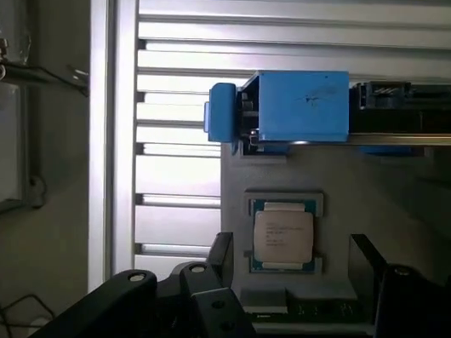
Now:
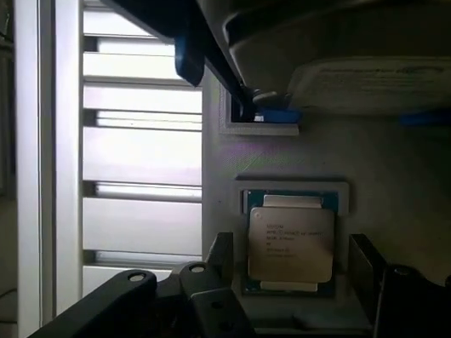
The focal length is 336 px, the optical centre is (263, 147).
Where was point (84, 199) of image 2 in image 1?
[136, 207]
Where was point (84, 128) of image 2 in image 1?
[137, 156]
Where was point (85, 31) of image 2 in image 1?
[138, 88]
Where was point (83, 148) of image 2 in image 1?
[135, 170]
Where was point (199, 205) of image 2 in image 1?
[219, 210]
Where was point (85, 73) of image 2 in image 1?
[138, 117]
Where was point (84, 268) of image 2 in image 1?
[136, 257]
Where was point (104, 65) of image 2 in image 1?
[150, 112]
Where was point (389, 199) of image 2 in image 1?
[352, 205]
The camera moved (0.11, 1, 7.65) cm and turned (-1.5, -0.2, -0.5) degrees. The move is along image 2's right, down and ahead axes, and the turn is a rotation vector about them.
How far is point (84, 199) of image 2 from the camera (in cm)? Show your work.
Same point in image 1: (136, 207)
Lens distortion: small
Corrected for the turn = (136, 207) rotated by (1.5, 0.2, 0.5) degrees = (137, 197)
Parallax in x = 137 − 84 = 53 px
Pixels from centre = 137 − 263 = -126 px
Depth = (focal length × move right − pixels from centre × move ahead) ÷ parallax = (336 × 0.11 − (-126) × 7.65) ÷ 53 = (36.96 − (-963.9)) ÷ 53 = 1000.86 ÷ 53 = 18.9 cm
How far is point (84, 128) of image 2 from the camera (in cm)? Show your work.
Same point in image 1: (137, 156)
Lens distortion: small
Corrected for the turn = (137, 156) rotated by (1.5, 0.2, 0.5) degrees = (138, 146)
Parallax in x = 138 − 84 = 54 px
Pixels from centre = 138 − 263 = -125 px
Depth = (focal length × move right − pixels from centre × move ahead) ÷ parallax = (336 × 0.11 − (-125) × 7.65) ÷ 54 = (36.96 − (-956.25)) ÷ 54 = 993.21 ÷ 54 = 18.4 cm
